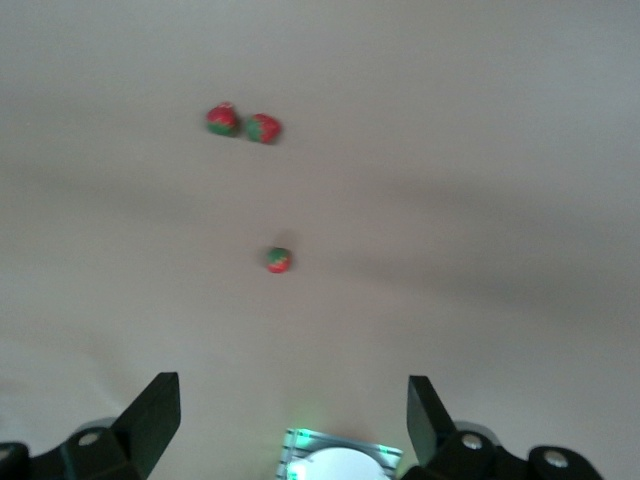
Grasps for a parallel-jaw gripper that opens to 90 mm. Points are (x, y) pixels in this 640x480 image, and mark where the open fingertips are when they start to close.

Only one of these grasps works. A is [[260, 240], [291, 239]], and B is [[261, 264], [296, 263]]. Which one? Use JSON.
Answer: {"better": "B", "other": "misses"}

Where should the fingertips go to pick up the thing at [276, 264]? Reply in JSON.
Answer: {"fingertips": [[261, 258], [295, 259]]}

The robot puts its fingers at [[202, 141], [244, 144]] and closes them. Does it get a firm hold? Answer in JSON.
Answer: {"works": false, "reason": "misses"}

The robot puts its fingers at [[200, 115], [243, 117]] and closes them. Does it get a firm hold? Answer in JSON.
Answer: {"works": true}

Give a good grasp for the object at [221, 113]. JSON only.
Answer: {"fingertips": [[200, 119], [243, 124]]}

